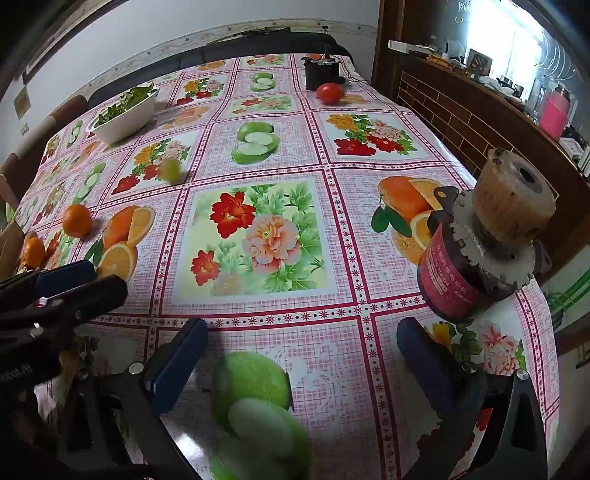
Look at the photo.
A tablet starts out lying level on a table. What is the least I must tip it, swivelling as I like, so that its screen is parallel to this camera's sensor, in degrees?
36
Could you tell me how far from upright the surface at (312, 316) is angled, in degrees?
90
